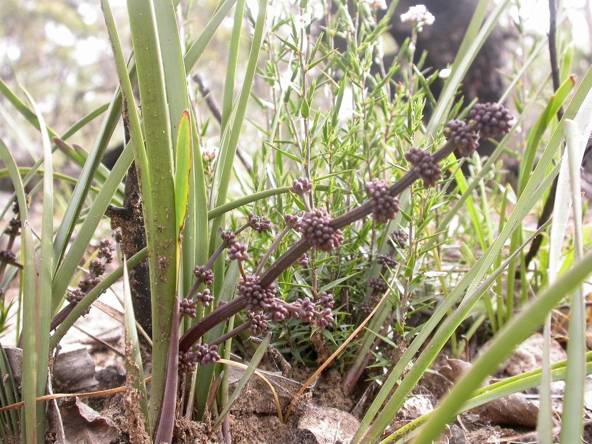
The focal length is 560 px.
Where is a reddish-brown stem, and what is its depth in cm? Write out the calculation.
Pixel: (299, 252)
Endpoints: (178, 344), (470, 129)
Span in pixels = √((470 - 178)² + (344 - 129)²) = 363 px
Real span ≈ 14.6 cm
Depth = focal length · real span / span in pixels = 560 · 14.6 / 363 = 22.5 cm
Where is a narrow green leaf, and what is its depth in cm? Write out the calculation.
Pixel: (134, 362)
Endpoints: (124, 257), (144, 440)
Span in pixels = √((144 - 124)² + (440 - 257)²) = 184 px
Real span ≈ 8.1 cm
Depth = focal length · real span / span in pixels = 560 · 8.1 / 184 = 24.7 cm
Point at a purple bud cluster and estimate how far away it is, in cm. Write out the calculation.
Pixel: (92, 274)
Endpoints: (75, 303), (110, 242)
Span in pixels = √((110 - 75)² + (303 - 242)²) = 70 px
Real span ≈ 4.0 cm
Depth = focal length · real span / span in pixels = 560 · 4.0 / 70 = 32.0 cm
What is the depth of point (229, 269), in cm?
31.0
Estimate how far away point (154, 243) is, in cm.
24.7
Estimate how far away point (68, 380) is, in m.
0.355
